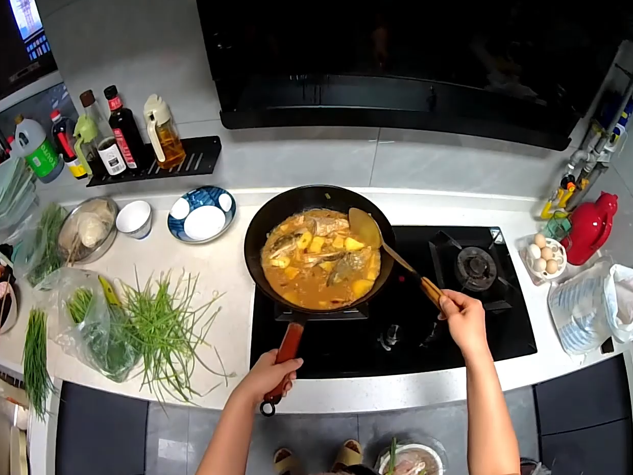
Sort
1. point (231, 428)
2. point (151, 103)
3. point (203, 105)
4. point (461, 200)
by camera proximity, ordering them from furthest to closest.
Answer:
point (461, 200) → point (203, 105) → point (151, 103) → point (231, 428)

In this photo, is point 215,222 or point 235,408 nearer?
point 235,408

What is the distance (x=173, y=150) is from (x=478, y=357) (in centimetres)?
80.1

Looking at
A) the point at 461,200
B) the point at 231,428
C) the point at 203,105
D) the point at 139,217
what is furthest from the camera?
the point at 461,200

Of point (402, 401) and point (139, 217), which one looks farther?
point (139, 217)

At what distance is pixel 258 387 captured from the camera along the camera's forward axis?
0.442 meters

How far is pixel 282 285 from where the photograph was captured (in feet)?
2.239

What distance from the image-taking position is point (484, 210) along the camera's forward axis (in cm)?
95.0

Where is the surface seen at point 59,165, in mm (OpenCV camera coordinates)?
(-981, -287, 883)

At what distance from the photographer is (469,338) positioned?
1.352 feet

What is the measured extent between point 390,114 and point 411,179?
24.7 cm

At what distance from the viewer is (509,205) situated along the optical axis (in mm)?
976

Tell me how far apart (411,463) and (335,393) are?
701 millimetres

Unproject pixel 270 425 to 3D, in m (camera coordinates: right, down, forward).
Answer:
(-0.202, 0.841, 1.220)

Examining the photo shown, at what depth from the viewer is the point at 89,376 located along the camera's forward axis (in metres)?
0.629

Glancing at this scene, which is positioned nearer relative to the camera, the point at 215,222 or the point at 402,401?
the point at 402,401

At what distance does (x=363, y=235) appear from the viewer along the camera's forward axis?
2.460ft

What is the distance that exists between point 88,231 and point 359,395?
94.8 cm

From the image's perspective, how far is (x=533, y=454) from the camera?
100.9cm

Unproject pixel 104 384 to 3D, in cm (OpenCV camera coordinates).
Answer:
(-54.3, 37.2, 60.5)

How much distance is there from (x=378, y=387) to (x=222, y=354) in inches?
14.65

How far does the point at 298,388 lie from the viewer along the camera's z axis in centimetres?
63.7

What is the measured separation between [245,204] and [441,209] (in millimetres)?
613
